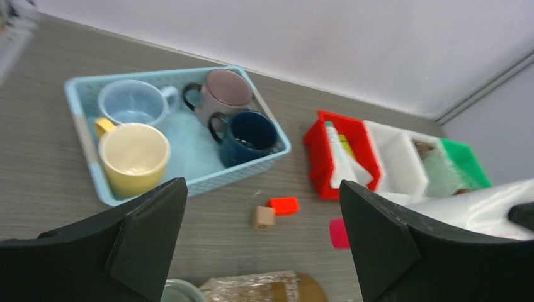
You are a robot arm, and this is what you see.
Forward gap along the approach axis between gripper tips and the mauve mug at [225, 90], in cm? 31 cm
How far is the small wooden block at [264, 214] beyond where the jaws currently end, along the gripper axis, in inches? 5 in
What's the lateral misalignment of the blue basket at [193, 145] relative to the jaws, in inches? 5 in to the left
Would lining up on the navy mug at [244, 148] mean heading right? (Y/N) N
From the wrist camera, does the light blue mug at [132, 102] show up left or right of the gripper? Left
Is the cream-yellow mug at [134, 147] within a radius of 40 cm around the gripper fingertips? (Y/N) Y
